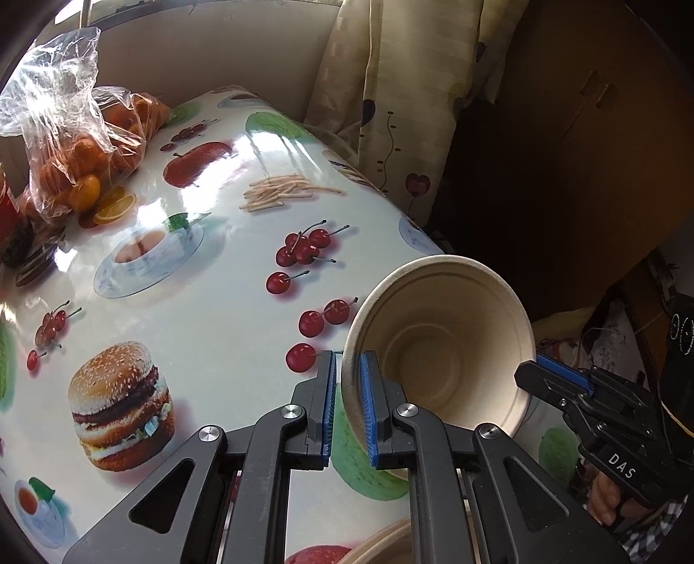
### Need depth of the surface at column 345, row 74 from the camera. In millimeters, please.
approx. 408 mm

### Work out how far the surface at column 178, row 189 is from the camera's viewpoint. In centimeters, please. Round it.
approx. 22 cm

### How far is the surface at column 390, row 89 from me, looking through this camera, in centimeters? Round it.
approx. 30 cm

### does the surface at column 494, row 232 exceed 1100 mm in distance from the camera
no

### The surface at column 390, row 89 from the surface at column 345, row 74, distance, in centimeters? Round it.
approx. 19 cm

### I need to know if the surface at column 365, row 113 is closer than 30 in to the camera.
yes

